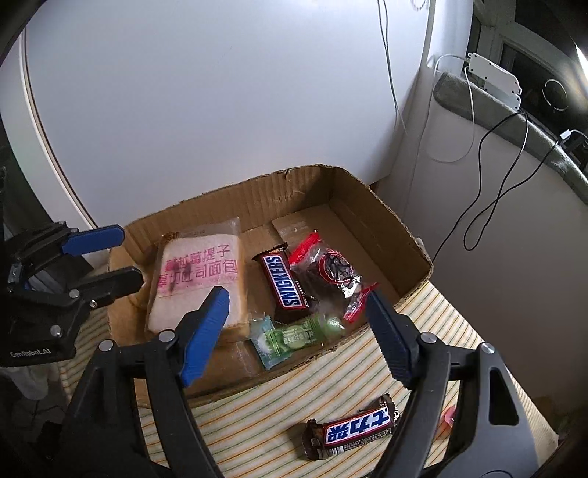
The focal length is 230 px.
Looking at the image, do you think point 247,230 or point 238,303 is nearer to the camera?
point 238,303

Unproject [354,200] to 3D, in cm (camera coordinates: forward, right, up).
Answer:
(24.3, 6.5, 3.6)

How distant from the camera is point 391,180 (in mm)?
565

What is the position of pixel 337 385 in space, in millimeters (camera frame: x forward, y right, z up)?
(157, 35, -129)

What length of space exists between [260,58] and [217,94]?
0.06 metres

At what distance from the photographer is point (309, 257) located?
0.654ft

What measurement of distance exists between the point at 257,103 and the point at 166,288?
22.3 cm

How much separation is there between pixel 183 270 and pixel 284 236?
0.12 meters

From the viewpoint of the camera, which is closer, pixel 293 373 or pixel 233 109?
pixel 293 373

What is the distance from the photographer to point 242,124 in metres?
0.25

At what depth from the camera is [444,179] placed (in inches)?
16.92

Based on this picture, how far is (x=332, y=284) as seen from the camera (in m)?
0.18

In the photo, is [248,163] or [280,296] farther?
[248,163]

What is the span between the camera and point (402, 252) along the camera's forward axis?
192 mm

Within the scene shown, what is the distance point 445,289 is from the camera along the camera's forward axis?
20.59 inches

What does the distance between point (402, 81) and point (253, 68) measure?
0.32 metres

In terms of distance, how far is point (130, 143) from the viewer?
0.17 metres
